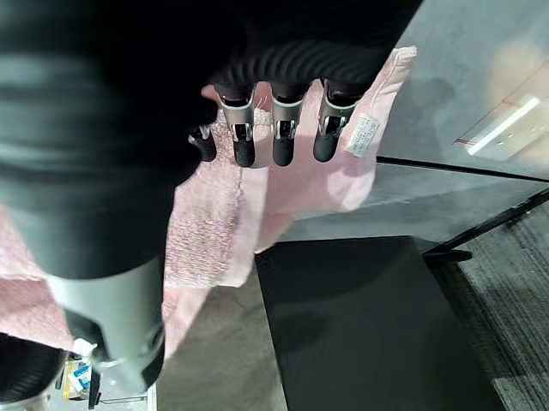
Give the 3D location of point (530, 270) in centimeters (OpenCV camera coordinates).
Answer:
(63.5, 12.5, 62.8)

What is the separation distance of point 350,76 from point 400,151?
0.964 feet

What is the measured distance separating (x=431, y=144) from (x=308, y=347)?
0.306 m

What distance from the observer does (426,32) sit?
0.707 feet

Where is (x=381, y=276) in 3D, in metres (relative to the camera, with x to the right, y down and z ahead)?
(0.215, 0.107, 0.483)

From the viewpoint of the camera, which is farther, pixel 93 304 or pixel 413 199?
pixel 413 199

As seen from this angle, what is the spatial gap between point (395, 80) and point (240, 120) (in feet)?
0.481

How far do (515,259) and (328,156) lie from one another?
2.550ft

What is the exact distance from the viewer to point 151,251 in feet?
0.226

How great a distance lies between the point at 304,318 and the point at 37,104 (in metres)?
0.386

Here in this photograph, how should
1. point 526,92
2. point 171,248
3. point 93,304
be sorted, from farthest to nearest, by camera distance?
point 526,92 → point 171,248 → point 93,304

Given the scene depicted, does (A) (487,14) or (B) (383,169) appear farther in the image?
(B) (383,169)

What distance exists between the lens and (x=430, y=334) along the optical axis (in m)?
0.452

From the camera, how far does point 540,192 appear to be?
20.80 inches

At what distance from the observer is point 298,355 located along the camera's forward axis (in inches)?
13.77

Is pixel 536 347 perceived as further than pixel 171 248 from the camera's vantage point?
Yes

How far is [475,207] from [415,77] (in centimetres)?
41.1

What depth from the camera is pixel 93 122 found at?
1.84 inches

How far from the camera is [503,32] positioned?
8.88 inches

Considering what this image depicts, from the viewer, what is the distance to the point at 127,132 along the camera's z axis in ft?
0.164

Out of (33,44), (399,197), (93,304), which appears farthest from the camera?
(399,197)

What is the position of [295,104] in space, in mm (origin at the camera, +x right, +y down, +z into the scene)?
(18, -58, 138)

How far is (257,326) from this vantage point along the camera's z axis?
0.352 metres
